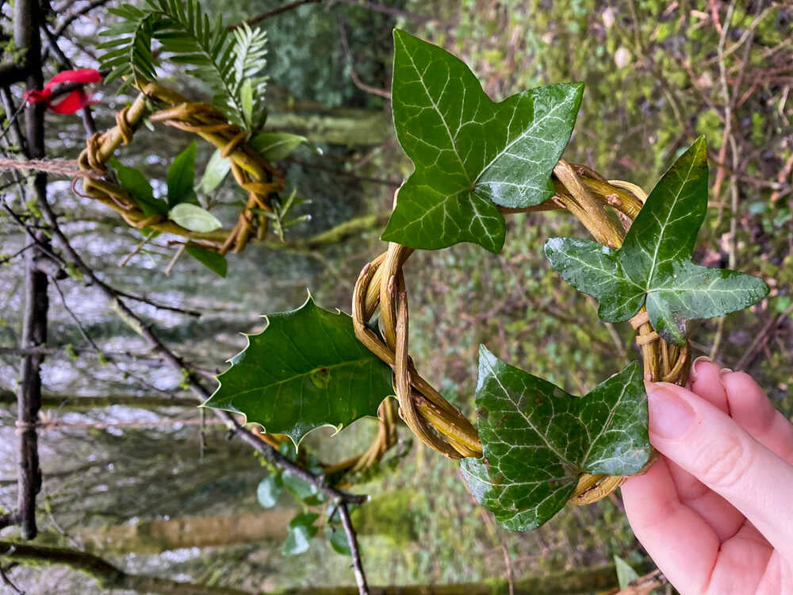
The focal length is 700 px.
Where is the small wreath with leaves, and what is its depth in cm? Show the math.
Location: (472, 205)
Edges: (297, 443), (702, 145)
Size in the image = sqrt((702 - 297)**2 + (443 - 145)**2) = 503 px
Actual size ~ 12.7 cm
Depth = focal length * actual size / size in the image = 700 * 12.7 / 503 = 17.7 cm
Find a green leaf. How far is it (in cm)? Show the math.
Location: (469, 148)
Edges: (461, 61), (470, 240)
Size in the image = sqrt((470 - 461)**2 + (240 - 61)**2) = 179 px
Actual size ~ 4.4 cm
Depth = focal length * actual size / size in the image = 700 * 4.4 / 179 = 17.2 cm
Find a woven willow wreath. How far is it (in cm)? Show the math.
Location: (428, 400)
Edges: (395, 378), (645, 197)
Size in the image = sqrt((645 - 395)**2 + (378 - 197)**2) = 309 px
Actual size ~ 8.0 cm
Depth = focal length * actual size / size in the image = 700 * 8.0 / 309 = 18.1 cm
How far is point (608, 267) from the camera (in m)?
0.177
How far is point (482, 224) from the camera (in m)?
0.177
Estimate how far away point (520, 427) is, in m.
0.175
